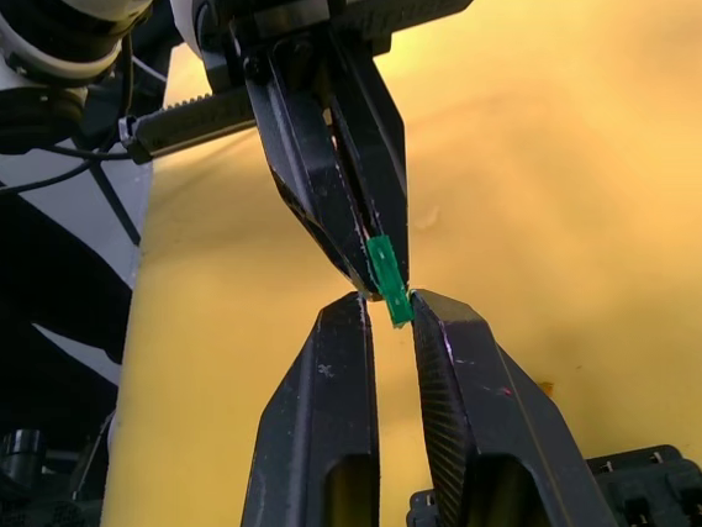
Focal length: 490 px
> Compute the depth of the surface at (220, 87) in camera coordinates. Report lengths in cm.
approximately 14 centimetres
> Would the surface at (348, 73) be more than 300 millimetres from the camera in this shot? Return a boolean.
false
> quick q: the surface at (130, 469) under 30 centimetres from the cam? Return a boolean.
true
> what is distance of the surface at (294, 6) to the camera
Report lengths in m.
approximately 0.12 metres
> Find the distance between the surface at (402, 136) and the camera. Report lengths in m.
approximately 0.12 metres
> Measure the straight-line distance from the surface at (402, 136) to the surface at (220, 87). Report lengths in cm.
approximately 6 centimetres
